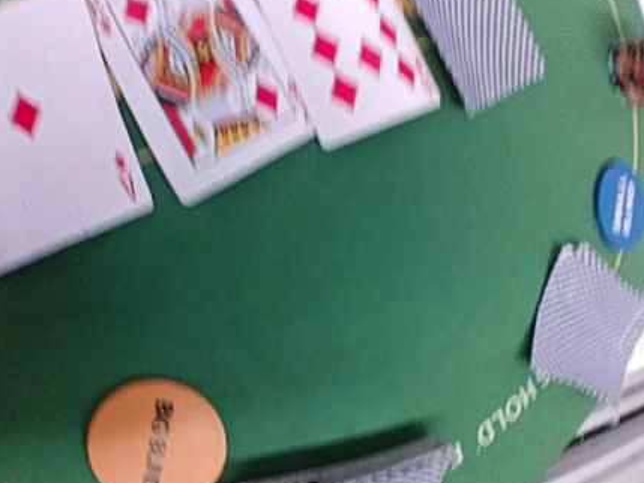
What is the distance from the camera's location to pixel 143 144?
0.528ft

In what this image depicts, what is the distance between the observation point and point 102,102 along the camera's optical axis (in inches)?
6.03

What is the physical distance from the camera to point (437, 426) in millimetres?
204

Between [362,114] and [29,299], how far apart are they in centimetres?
13.3

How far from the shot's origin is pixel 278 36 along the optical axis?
17.5 centimetres

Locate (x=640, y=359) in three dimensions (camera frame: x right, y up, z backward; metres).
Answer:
(0.193, -0.070, -0.264)

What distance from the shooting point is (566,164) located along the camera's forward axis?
23.3 cm

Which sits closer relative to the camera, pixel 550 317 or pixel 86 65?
pixel 86 65

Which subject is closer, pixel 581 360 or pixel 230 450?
pixel 230 450

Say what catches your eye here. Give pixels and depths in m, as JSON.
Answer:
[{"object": "orange button", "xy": [156, 443], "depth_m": 0.158}]

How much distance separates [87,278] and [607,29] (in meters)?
0.296

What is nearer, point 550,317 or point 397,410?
point 397,410

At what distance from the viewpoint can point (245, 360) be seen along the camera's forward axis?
174 mm

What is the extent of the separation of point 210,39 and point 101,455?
0.480 feet

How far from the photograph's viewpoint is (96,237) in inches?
6.14

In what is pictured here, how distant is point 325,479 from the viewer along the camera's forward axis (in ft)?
0.552

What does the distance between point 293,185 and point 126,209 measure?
0.193ft

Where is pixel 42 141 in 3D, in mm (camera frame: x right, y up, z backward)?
(-88, 32, -144)
